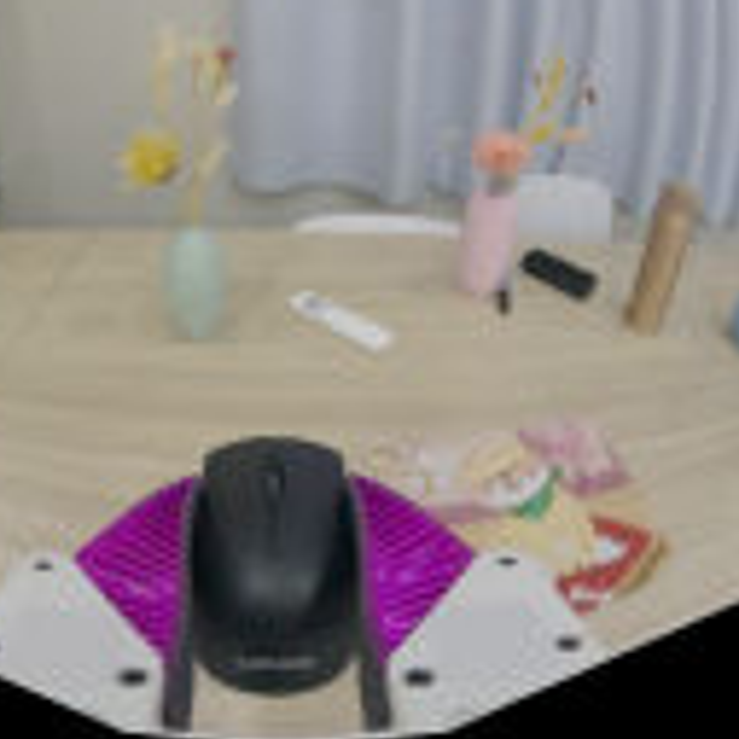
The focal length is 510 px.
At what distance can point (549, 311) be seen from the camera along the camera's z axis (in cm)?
69.4

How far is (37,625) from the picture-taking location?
6.9 centimetres

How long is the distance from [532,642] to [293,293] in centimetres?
61.9

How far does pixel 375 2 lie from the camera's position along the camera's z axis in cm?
88.9

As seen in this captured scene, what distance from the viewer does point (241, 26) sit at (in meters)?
0.871

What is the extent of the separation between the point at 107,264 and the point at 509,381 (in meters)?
0.586

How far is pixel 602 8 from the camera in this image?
92.6cm

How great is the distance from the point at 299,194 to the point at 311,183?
53mm

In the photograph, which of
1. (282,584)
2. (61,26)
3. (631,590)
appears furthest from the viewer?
(61,26)

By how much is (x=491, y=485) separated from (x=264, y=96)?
3.040ft

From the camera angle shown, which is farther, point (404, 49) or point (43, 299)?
point (404, 49)

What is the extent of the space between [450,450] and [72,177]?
115.0 cm

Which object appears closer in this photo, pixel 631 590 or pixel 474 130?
pixel 631 590

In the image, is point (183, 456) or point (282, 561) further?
point (183, 456)

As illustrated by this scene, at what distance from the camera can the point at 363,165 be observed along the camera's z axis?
1.134m

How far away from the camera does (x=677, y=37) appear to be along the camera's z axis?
96.4 centimetres

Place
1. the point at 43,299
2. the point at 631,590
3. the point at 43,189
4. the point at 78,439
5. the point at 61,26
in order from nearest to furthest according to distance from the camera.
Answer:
the point at 631,590 < the point at 78,439 < the point at 43,299 < the point at 61,26 < the point at 43,189

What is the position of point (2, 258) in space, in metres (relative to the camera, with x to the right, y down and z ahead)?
(-0.597, -0.164, 0.664)

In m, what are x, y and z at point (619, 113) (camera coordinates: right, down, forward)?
(0.725, -0.657, 1.151)

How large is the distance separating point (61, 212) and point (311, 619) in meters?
1.355

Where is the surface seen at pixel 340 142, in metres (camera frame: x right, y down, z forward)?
(-0.058, -0.530, 1.114)

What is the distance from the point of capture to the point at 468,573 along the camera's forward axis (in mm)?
104

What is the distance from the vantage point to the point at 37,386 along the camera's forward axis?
1.521 feet
